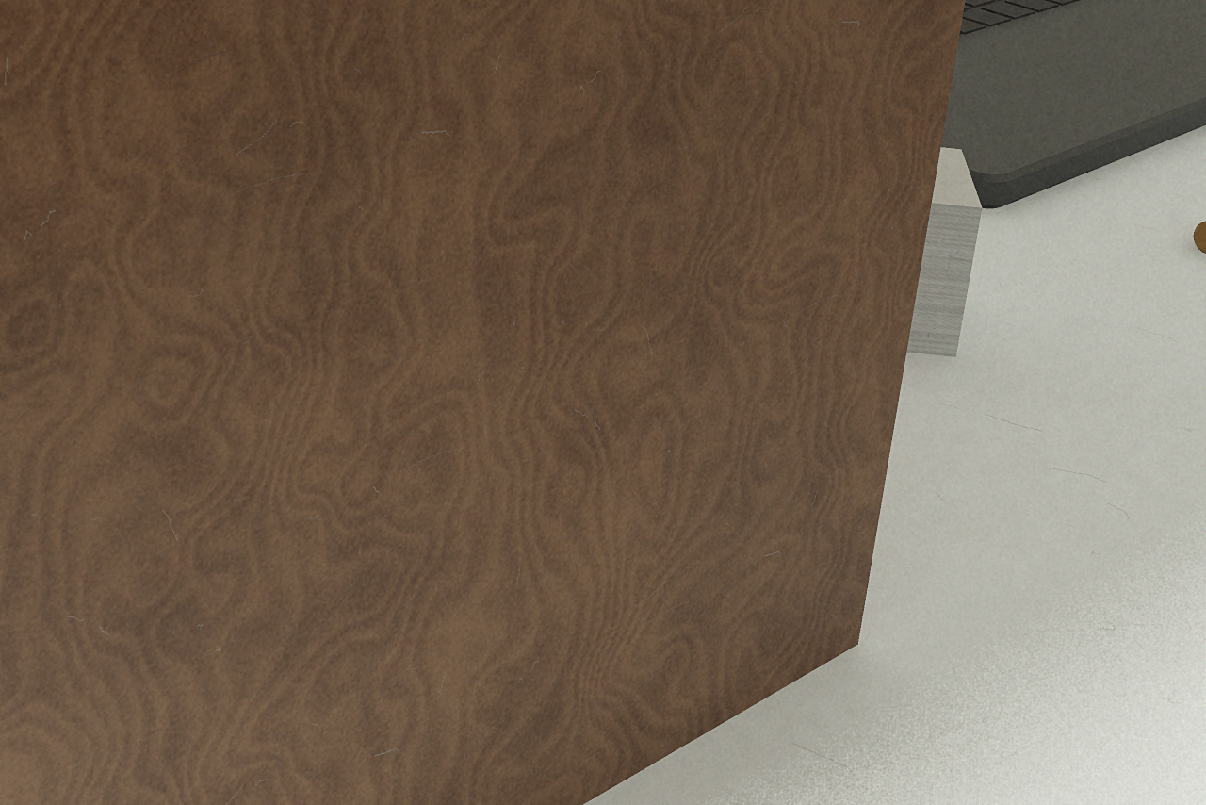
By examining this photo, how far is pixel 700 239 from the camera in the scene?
1.479ft

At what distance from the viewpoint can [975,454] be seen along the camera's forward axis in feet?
2.140

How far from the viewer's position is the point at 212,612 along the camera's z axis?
1.253ft

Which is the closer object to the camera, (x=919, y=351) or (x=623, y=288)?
(x=623, y=288)

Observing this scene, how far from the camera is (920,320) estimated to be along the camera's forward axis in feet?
2.315

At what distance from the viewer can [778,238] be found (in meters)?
0.471

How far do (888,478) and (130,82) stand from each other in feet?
1.102

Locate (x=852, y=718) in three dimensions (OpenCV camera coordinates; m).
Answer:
(0.052, 0.066, 0.526)

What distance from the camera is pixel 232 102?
348 mm

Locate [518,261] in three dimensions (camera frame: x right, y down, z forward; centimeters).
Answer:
(-1.4, -2.3, 41.1)

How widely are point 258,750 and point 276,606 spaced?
0.026 metres

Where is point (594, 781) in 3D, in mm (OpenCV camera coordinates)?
(-2, 74, 488)

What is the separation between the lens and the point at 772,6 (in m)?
0.443

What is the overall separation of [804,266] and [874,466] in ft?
0.220

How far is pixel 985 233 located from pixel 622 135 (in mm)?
403

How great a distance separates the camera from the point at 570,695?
47.0 cm

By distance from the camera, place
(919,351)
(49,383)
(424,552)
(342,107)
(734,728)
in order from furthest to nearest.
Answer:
(919,351) > (734,728) > (424,552) > (342,107) > (49,383)

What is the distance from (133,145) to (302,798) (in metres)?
0.128

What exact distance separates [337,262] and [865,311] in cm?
15.9

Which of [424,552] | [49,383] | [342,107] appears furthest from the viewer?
[424,552]

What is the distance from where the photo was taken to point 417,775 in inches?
17.31

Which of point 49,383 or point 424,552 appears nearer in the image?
point 49,383

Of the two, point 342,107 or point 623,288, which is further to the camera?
point 623,288
